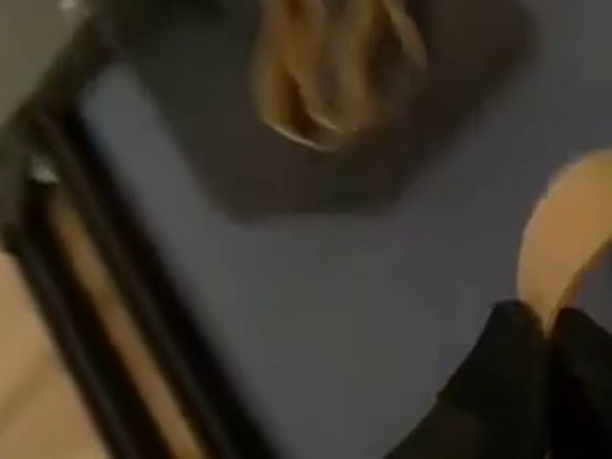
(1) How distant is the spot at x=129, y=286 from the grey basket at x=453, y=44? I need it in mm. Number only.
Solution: 216
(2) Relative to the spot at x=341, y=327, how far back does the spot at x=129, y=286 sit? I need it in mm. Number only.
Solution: 67
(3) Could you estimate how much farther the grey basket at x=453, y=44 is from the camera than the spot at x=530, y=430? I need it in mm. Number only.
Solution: 263
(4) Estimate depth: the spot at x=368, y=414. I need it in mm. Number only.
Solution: 344
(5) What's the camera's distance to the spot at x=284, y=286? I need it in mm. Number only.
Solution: 378
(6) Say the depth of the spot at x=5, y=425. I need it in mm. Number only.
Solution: 496
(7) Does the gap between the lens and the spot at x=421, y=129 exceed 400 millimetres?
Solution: no
